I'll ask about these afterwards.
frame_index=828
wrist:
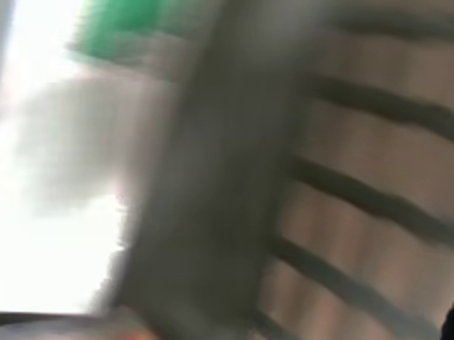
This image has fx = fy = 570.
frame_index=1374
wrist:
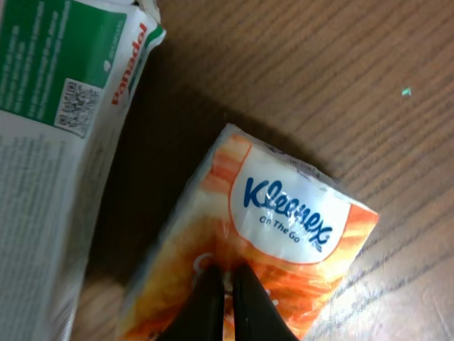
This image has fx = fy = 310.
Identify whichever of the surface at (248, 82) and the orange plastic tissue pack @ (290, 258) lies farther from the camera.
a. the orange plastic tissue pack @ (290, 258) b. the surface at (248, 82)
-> b
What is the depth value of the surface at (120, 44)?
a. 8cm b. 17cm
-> a
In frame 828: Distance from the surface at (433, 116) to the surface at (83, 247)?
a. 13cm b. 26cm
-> a
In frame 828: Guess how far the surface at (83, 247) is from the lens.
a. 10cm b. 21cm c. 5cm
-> b
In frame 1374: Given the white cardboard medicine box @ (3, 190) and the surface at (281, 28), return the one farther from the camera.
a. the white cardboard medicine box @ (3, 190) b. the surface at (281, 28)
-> b
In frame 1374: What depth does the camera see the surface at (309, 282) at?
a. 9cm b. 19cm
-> a
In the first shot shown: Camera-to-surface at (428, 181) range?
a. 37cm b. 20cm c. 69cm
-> b
